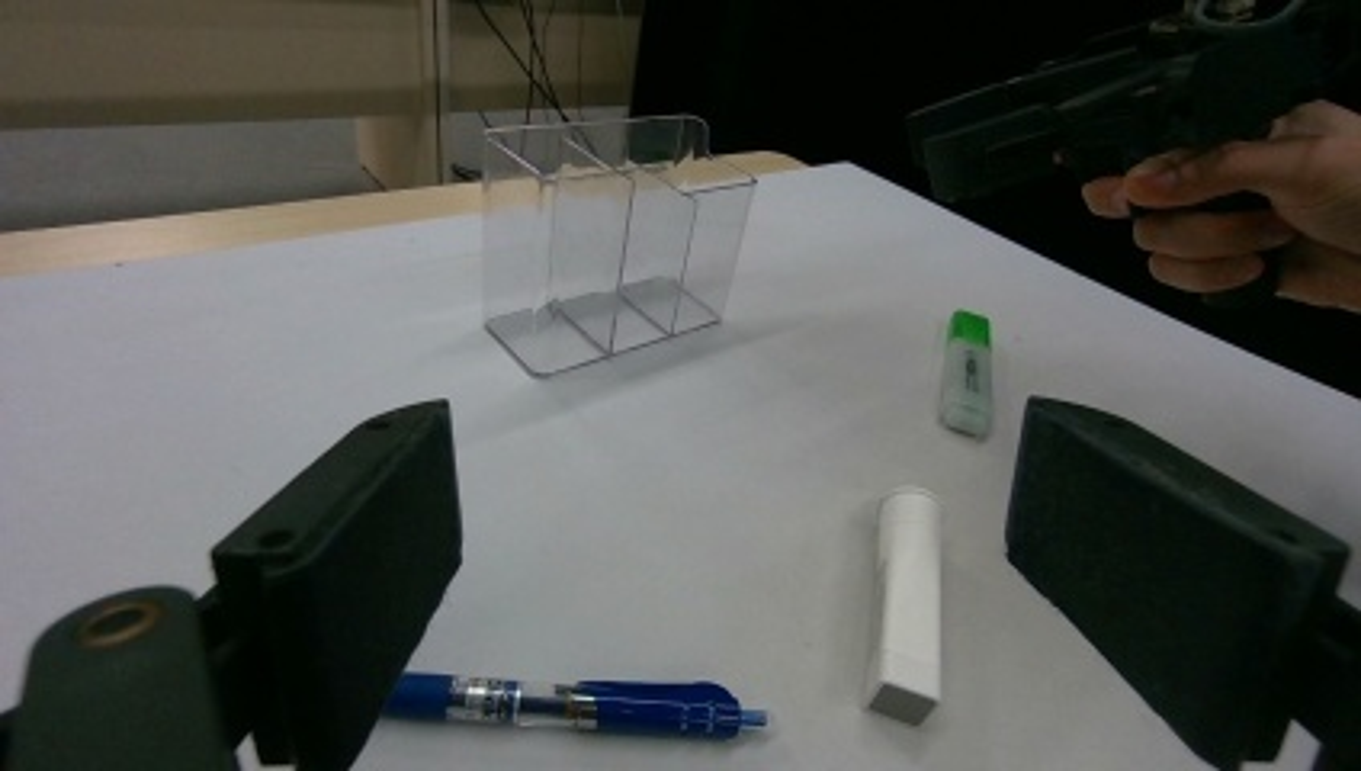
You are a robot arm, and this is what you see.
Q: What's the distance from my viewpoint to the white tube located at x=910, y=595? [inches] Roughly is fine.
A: roughly 9 in
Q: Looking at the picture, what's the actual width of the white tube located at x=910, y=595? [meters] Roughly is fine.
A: roughly 0.02 m
